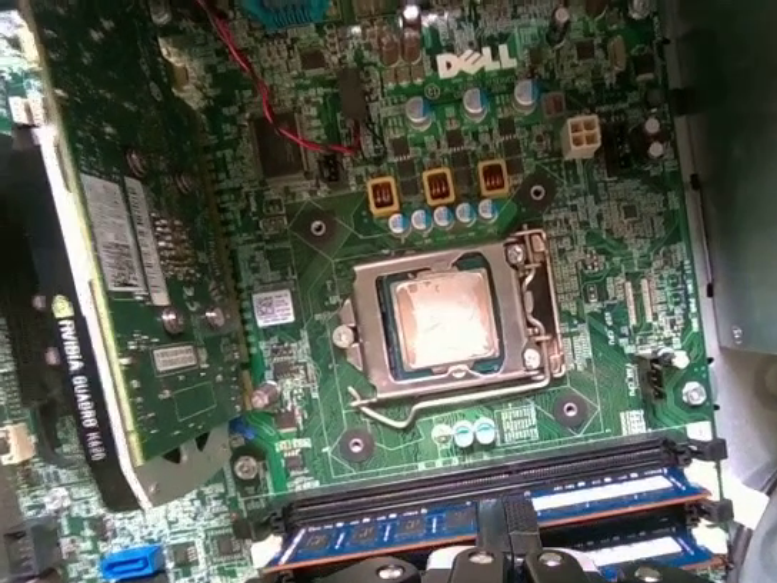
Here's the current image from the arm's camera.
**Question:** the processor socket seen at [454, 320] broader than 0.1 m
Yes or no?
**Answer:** no

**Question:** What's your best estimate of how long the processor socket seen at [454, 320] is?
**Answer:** 0.073 m

